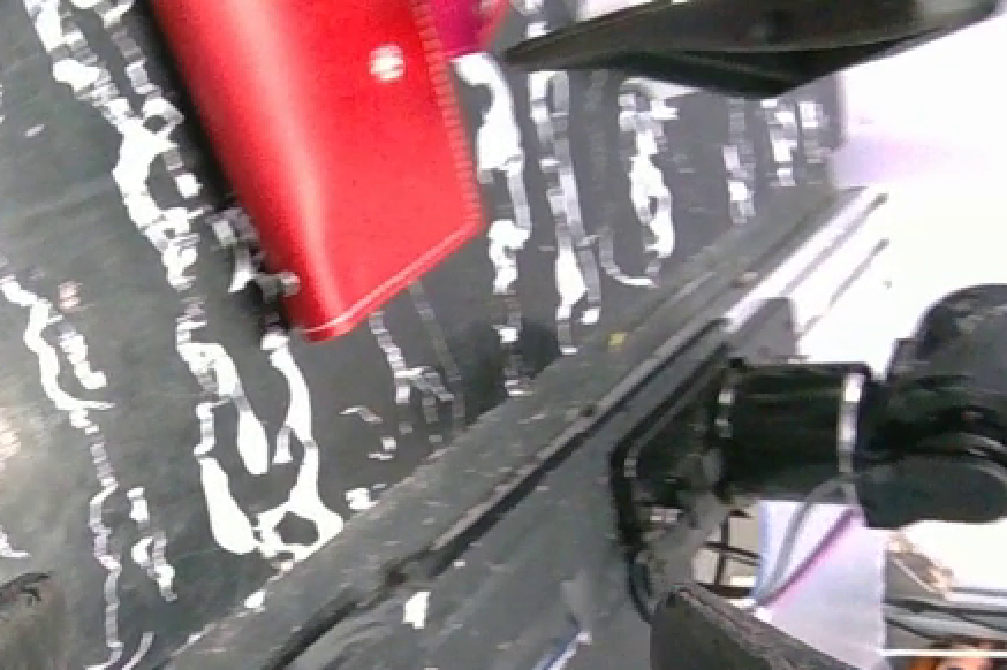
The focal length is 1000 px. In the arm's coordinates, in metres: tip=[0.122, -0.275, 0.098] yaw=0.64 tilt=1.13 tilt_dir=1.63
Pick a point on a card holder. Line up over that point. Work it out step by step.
Card holder: at (323, 107)
Going straight down, the gripper lands at: (39, 561)
Error right in the picture ≈ 0.060 m
Error up in the picture ≈ 0.104 m
Picture right, in the arm's axes = (cos(yaw), sin(yaw)) = (cos(0.64), sin(0.64)) = (0.802, 0.597)
Picture up, in the arm's axes = (-sin(yaw), cos(yaw)) = (-0.597, 0.802)
Move = error right · picture right + error up · picture up = 0.060 · (0.802, 0.597) + 0.104 · (-0.597, 0.802) = (-0.014, 0.119) m
New position = tip + move = (0.122, -0.275) + (-0.014, 0.119) = (0.108, -0.156) m
Length of the move = √((-0.014)² + 0.119²) = 0.120 m
Lined up already (within 0.02 m)? 0.120 ≥ 0.02, so no
